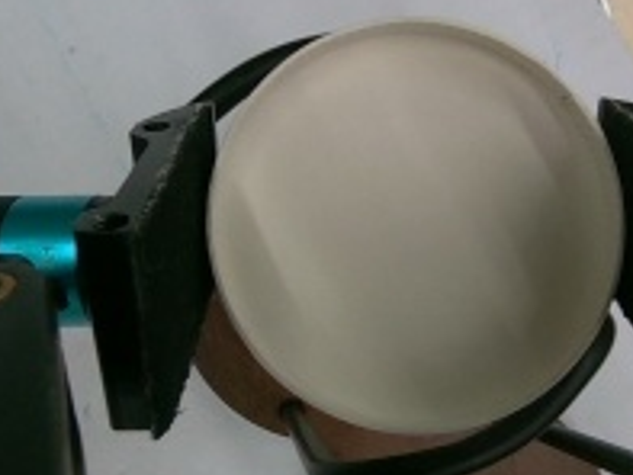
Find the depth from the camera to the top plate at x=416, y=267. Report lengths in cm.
9.4 cm, roughly.
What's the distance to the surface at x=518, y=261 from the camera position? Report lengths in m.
I'd estimate 0.093 m.
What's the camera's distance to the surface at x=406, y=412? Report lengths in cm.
Looks like 9.4 cm.
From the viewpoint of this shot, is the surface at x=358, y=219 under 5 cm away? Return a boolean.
False
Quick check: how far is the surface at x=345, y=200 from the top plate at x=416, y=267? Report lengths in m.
Close to 0.013 m.
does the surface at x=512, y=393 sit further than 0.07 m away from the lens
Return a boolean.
True
